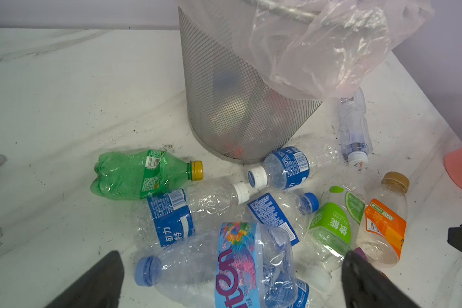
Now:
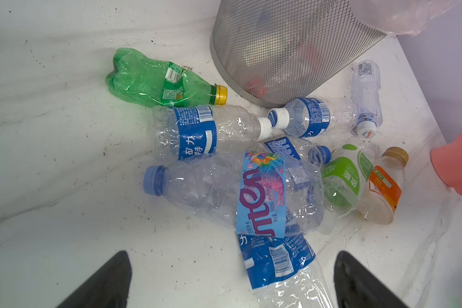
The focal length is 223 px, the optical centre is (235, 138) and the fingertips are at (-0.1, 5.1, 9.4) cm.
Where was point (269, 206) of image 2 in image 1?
[242, 290]
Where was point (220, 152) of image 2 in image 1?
[200, 232]
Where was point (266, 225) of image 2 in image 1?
out of view
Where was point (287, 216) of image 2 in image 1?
[260, 298]
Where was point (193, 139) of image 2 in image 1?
[169, 228]
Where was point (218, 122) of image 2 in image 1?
[191, 204]
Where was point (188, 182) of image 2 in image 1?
[171, 271]
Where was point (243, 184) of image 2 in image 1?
[218, 268]
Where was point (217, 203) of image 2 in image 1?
[198, 290]
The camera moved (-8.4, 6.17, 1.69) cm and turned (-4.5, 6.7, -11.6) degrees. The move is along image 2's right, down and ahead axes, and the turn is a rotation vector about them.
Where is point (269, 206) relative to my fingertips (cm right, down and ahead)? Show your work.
Match in image 1: (242, 290)
Lens distortion: small
Without the rotation = (242, 290) rotated by (4.5, -6.7, 11.6) degrees = (188, 263)
Shift in x = 188 − 269 = -81 px
Pixels from centre = 188 − 235 = -47 px
Depth = (focal length × move right − pixels from centre × move ahead) ÷ shift = (223 × (-8.4) − (-47) × 1.69) ÷ (-81) = (-1873.2 − (-79.43)) ÷ (-81) = -1793.77 ÷ (-81) = 22.1 cm
Right of the camera ≈ 3.4 cm
Down from the camera ≈ 6.3 cm
Offset = (right, down, depth) − fingertips = (3.4, 6.3, 22.1) − (-0.1, 5.1, 9.4) = (3.5, 1.2, 12.7) cm
Between the fingers? no
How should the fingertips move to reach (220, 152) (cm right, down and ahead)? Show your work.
Match in image 1: (200, 232)
Lens distortion: small
Without the rotation = (200, 232) rotated by (4.5, -6.7, 11.6) degrees = (158, 203)
Shift in x = 158 − 220 = -62 px
Pixels from centre = 158 − 235 = -77 px
Depth = (focal length × move right − pixels from centre × move ahead) ÷ shift = (223 × (-8.4) − (-77) × 1.69) ÷ (-62) = (-1873.2 − (-130.13)) ÷ (-62) = -1743.07 ÷ (-62) = 28.1 cm
Right of the camera = (x − centre x) × depth ÷ focal length = (220 − 235) × 28.1 ÷ 223 = -1.9 cm
Down from the camera = (y − centre y) × depth ÷ focal length = (152 − 138) × 28.1 ÷ 223 = 1.8 cm
Offset = (right, down, depth) − fingertips = (-1.9, 1.8, 28.1) − (-0.1, 5.1, 9.4) = (-1.8, -3.3, 18.7) cm
Between the fingers? no
